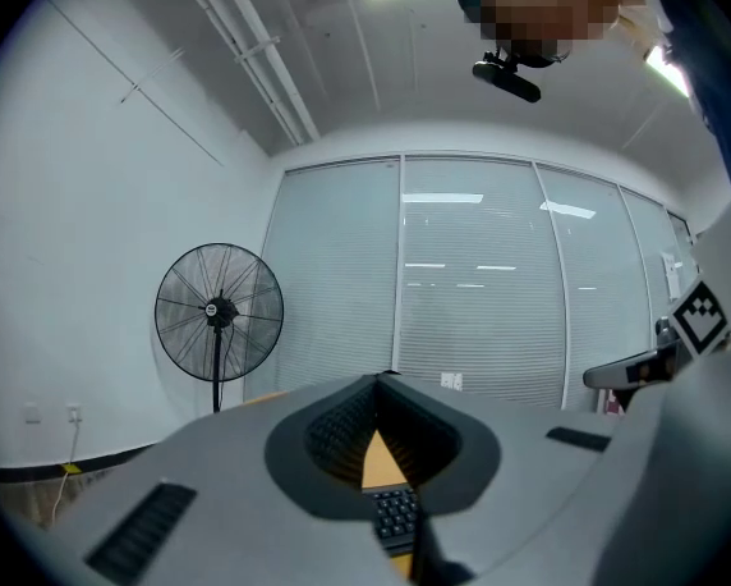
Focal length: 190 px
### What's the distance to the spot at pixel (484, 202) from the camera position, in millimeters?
1108 millimeters

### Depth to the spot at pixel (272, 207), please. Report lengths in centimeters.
148.3 centimeters

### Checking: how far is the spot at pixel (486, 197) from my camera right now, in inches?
43.8 inches

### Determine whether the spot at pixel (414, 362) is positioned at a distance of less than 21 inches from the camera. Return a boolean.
false

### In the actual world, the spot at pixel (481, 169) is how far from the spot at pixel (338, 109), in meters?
1.643 meters

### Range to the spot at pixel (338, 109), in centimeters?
158.0 centimeters

